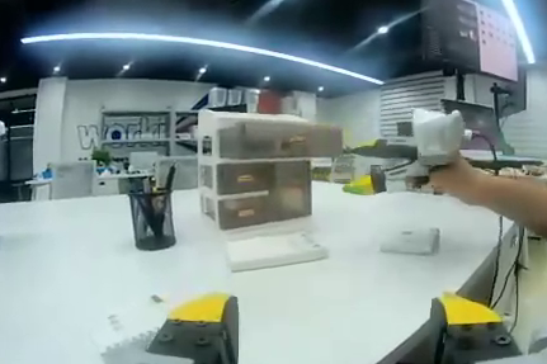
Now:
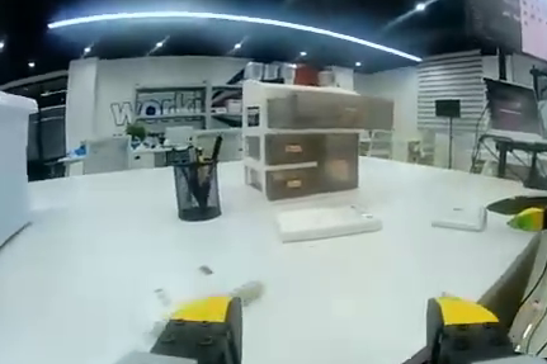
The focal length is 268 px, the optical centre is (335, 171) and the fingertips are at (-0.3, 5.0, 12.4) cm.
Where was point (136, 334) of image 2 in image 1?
[93, 358]
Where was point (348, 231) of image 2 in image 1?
[295, 260]
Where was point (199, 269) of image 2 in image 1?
[151, 297]
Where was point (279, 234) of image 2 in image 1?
[229, 263]
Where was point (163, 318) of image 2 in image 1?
[114, 343]
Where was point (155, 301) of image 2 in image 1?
[108, 327]
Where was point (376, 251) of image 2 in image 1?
[323, 278]
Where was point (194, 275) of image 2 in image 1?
[146, 303]
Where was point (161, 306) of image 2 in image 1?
[113, 332]
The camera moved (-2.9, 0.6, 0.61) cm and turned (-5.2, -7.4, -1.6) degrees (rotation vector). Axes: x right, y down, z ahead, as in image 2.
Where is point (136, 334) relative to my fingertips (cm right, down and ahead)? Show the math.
In image 1: (93, 358)
Lens distortion: too large to triangulate
Estimated depth ≈ 13.5 cm
Right of the camera ≈ -15.5 cm
Down from the camera ≈ 12.7 cm
Offset = (right, down, depth) - fingertips = (-15.5, 12.7, 13.5) - (-0.3, 5.0, 12.4) = (-15.2, 7.7, 1.1) cm
Is that point where the fingertips would close? no
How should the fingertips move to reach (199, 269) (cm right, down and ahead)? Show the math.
In image 1: (151, 297)
Lens distortion: too large to triangulate
Estimated depth ≈ 22.9 cm
Right of the camera ≈ -13.5 cm
Down from the camera ≈ 9.8 cm
Offset = (right, down, depth) - fingertips = (-13.5, 9.8, 22.9) - (-0.3, 5.0, 12.4) = (-13.2, 4.8, 10.5) cm
Is that point where the fingertips would close? no
